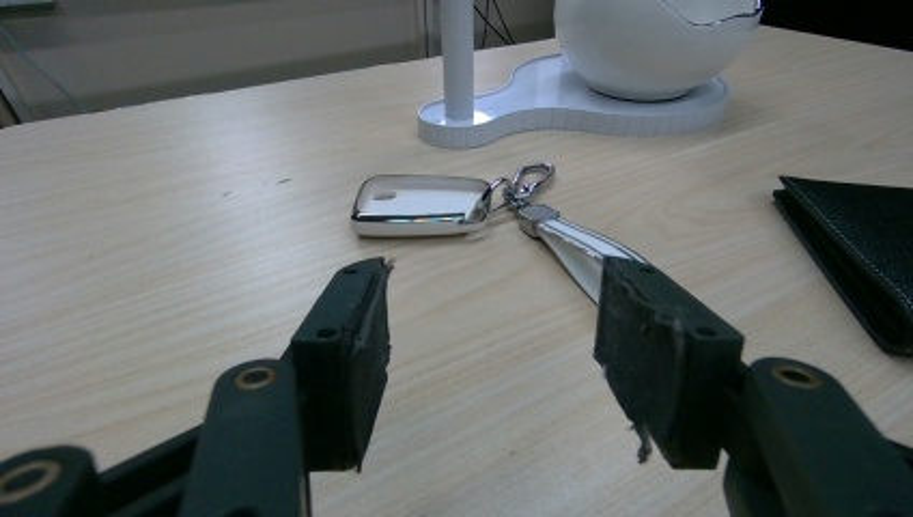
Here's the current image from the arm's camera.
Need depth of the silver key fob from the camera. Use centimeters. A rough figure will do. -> 23 centimeters
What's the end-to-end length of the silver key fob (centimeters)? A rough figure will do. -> 7 centimeters
